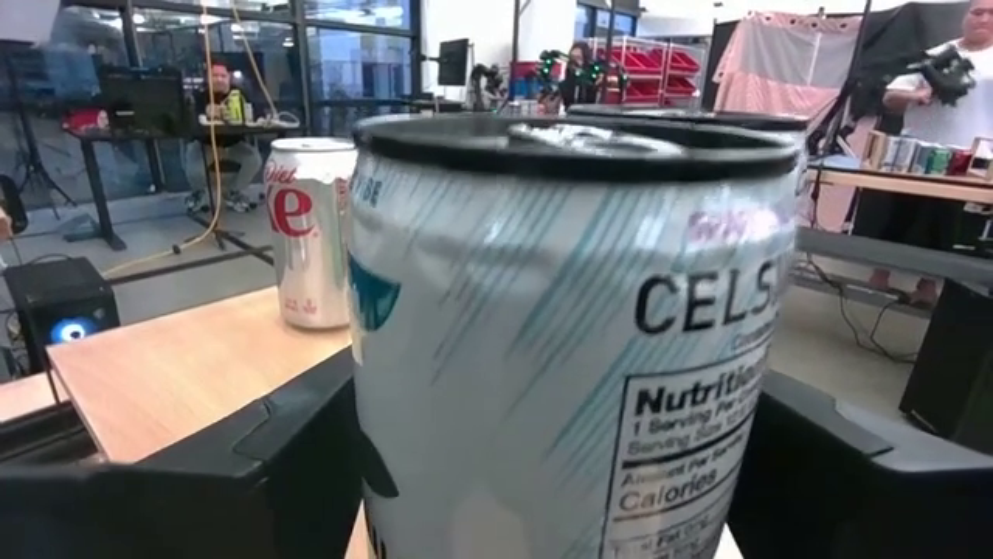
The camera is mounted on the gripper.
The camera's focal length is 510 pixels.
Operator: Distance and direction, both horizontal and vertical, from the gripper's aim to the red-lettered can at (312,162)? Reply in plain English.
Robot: Move 11.9 centimetres to the left and 1.2 centimetres up to align with the red-lettered can at (312,162).
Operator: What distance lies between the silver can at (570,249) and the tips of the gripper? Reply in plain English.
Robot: approx 6.2 centimetres
